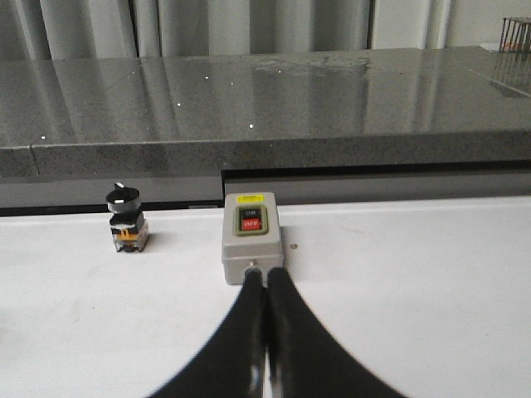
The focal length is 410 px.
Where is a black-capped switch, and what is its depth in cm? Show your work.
Location: (127, 220)
Edges: (122, 183), (132, 251)
Size in the image = √((132 − 122)² + (251 − 183)²) = 69 px
Real size ≈ 7.5 cm
Distance = focal length × real size / size in the image = 410 × 7.5 / 69 = 44.6 cm
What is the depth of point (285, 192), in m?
0.544
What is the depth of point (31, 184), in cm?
52.1
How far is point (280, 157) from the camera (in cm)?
50.5
